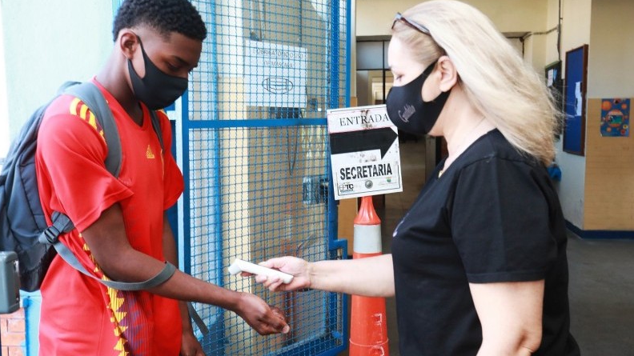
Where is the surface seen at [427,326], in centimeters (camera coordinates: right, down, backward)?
(28, 38, -137)

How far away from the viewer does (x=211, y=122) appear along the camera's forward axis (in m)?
2.49

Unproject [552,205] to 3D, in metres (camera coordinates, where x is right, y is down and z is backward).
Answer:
(0.54, 0.06, -1.23)

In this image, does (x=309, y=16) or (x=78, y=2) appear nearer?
(x=78, y=2)

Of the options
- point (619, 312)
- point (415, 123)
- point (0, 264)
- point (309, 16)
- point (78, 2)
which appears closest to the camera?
point (0, 264)

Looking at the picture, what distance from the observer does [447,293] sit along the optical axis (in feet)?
4.35

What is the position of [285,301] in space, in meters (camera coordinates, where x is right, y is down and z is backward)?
(-0.18, 0.70, -3.05)

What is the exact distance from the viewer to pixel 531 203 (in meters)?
1.16

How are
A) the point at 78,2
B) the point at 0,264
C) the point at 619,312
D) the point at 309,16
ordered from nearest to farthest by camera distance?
the point at 0,264, the point at 78,2, the point at 309,16, the point at 619,312

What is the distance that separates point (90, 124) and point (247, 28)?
1417mm

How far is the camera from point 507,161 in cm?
120

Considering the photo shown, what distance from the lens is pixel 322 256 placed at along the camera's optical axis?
3.21m

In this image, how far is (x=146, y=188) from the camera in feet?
5.21

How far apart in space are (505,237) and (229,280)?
6.05 feet

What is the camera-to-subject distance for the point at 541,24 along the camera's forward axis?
8532 mm

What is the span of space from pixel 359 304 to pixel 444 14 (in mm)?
2241

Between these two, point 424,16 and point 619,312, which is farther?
point 619,312

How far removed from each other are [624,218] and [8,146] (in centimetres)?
734

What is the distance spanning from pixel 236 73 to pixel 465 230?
68.2 inches

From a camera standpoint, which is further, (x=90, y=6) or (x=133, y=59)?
(x=90, y=6)

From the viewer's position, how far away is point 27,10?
8.27ft

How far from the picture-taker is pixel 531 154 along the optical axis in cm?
123

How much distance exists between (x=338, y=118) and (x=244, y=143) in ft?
1.85
